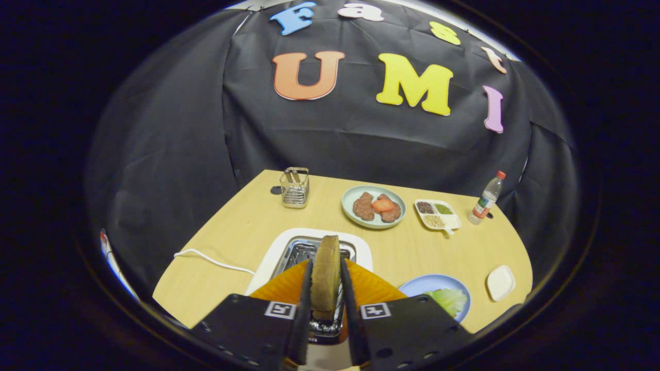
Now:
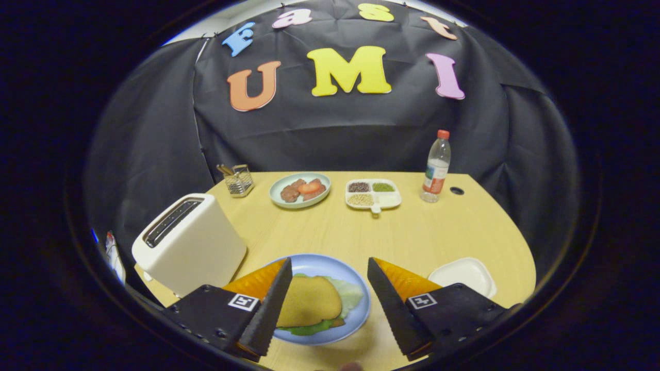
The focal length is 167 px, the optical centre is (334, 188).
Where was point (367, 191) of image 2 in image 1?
[434, 213]
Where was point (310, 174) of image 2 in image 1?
[375, 188]
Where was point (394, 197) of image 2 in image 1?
[454, 219]
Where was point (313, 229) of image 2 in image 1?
[406, 252]
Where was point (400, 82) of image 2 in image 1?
[458, 107]
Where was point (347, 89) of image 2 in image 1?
[412, 104]
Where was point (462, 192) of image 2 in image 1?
[492, 217]
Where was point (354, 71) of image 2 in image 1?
[422, 87]
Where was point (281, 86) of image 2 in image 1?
[342, 81]
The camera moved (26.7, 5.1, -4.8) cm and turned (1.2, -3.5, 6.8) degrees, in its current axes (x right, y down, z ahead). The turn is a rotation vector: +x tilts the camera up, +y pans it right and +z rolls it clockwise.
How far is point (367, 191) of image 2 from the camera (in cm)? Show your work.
Match in image 1: (434, 213)
Lens distortion: too large to triangulate
Depth by eye ≈ 50.0 cm
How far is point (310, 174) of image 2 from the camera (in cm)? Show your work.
Match in image 1: (375, 188)
Lens distortion: small
Without the rotation = (375, 188) rotated by (-1.2, 3.5, -6.8) degrees = (386, 186)
Parallax in x = 386 - 310 = 76 px
Pixels from centre = 386 - 334 = 52 px
Depth = (focal length * move right - pixels from centre * move ahead) / parallax = (167 * 26.7 - 52 * (-4.8)) / 76 = (4458.9 - (-249.6)) / 76 = 4708.5 / 76 = 62.0 cm
